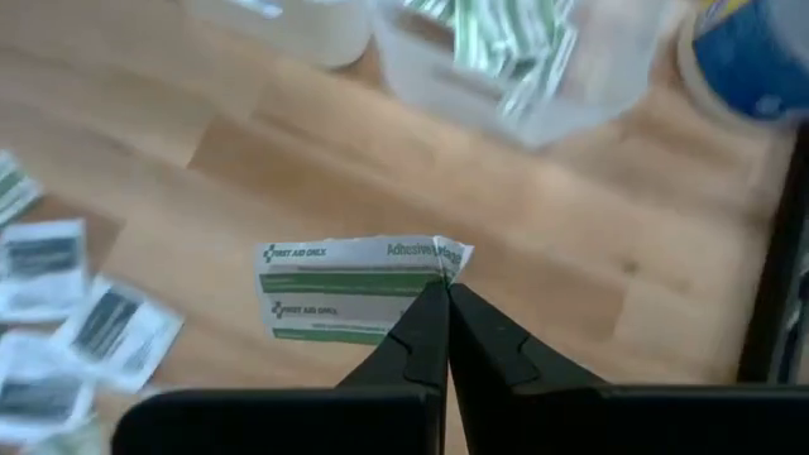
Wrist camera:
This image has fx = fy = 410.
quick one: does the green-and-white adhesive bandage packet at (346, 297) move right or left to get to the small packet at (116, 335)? Left
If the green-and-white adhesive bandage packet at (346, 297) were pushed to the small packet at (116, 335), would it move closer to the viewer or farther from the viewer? Farther
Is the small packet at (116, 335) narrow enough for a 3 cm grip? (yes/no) No
